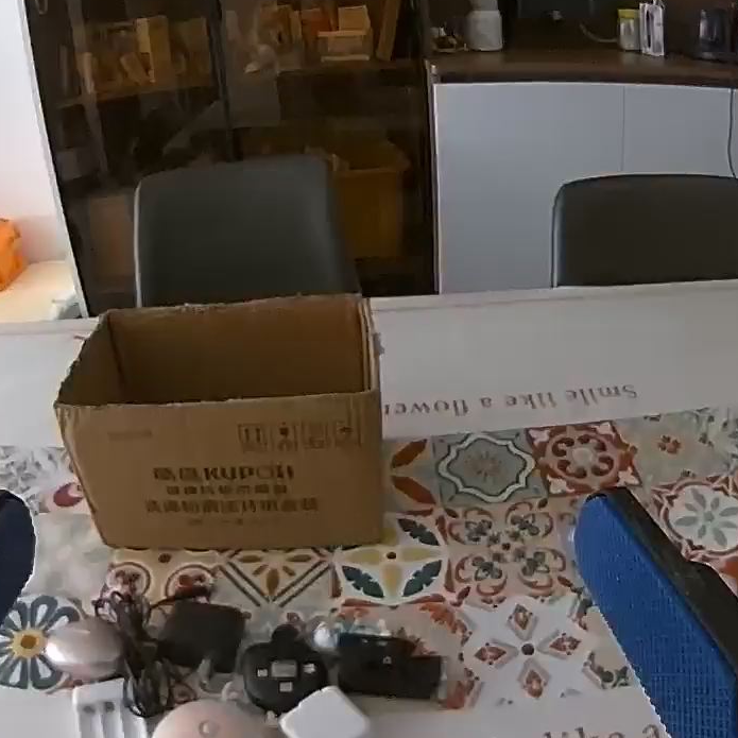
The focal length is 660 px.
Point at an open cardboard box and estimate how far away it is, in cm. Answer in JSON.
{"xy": [226, 427], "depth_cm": 43.1}
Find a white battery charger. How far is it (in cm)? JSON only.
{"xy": [109, 735], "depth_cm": 34.4}
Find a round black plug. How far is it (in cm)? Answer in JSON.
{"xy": [281, 671], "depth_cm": 36.7}
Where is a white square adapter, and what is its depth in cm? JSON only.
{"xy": [324, 730], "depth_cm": 32.5}
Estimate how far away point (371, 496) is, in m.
0.462
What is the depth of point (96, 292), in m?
1.563
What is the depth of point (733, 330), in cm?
70.3
